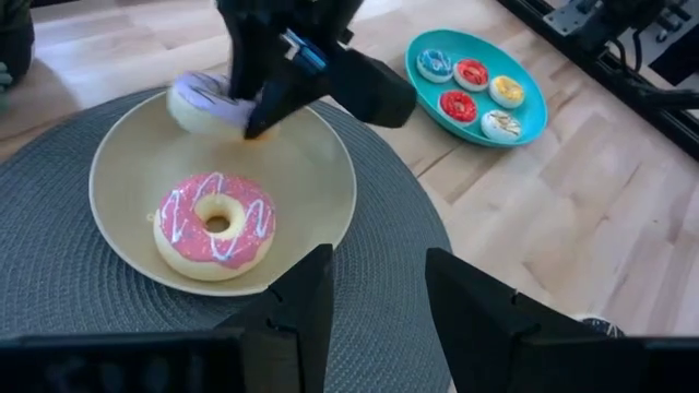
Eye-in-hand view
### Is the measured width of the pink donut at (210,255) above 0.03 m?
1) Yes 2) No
1

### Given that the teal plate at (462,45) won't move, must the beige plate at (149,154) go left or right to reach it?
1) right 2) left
1

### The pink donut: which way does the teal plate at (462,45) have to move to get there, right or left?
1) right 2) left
2

